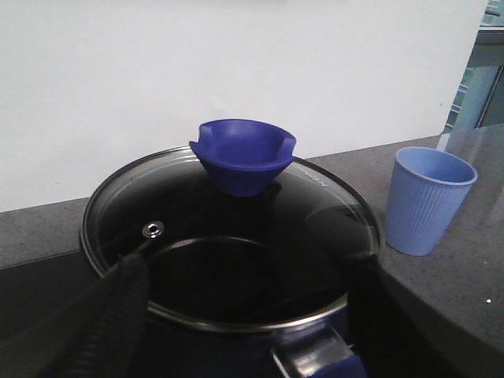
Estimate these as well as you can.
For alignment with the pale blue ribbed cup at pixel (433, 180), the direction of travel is right.
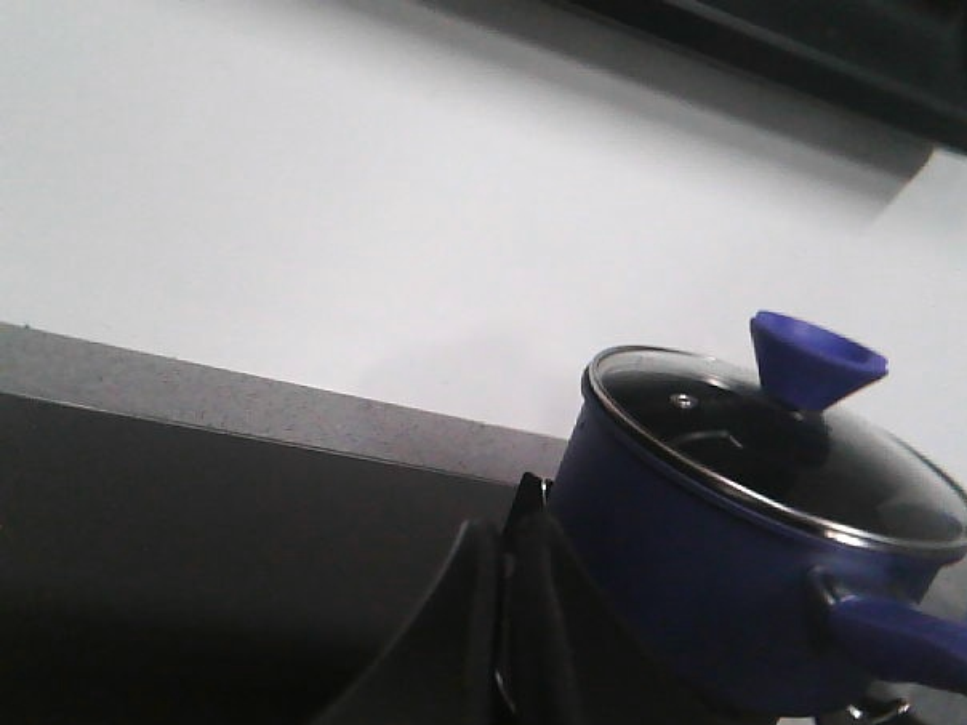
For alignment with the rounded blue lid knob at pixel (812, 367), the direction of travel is right.
